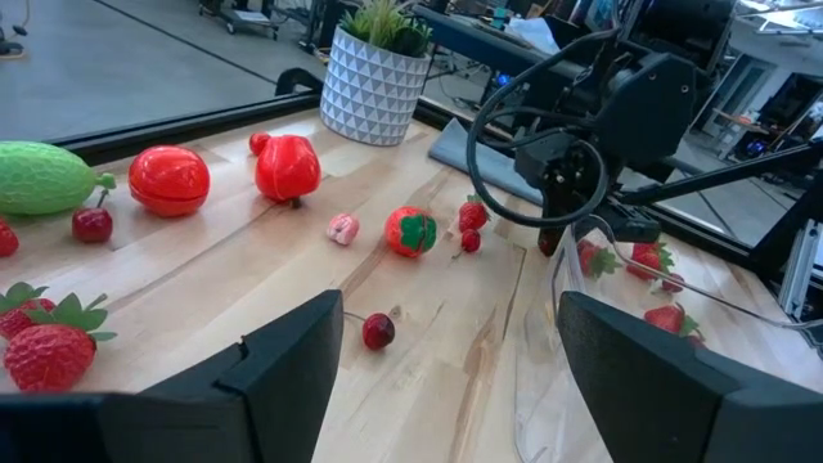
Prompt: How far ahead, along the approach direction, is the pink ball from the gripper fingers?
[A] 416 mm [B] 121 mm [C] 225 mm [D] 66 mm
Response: [C] 225 mm

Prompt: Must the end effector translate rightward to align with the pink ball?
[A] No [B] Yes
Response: [A] No

